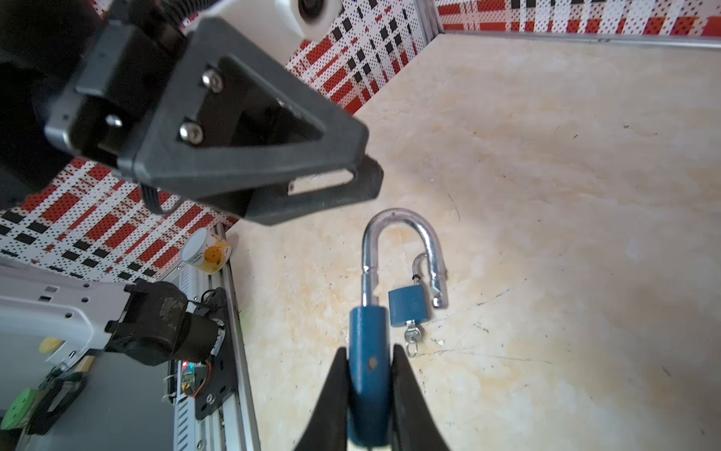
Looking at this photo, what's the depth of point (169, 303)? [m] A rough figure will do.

0.35 m

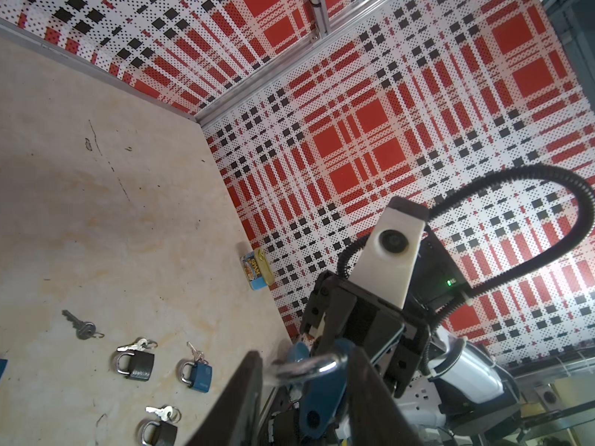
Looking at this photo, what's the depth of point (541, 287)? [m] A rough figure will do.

0.64 m

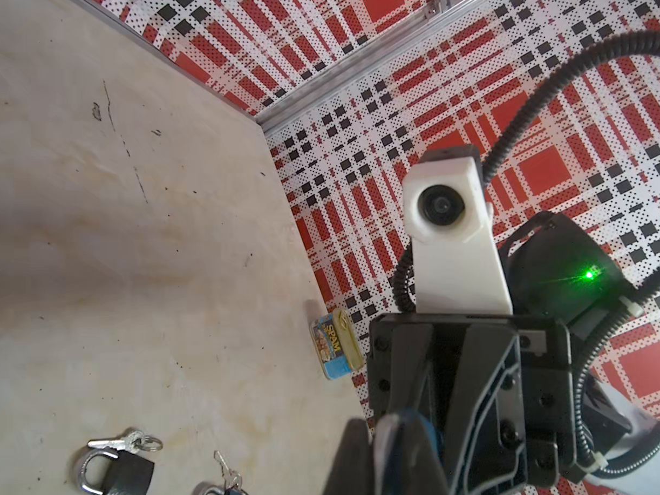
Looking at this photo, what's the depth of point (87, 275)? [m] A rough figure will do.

0.34 m

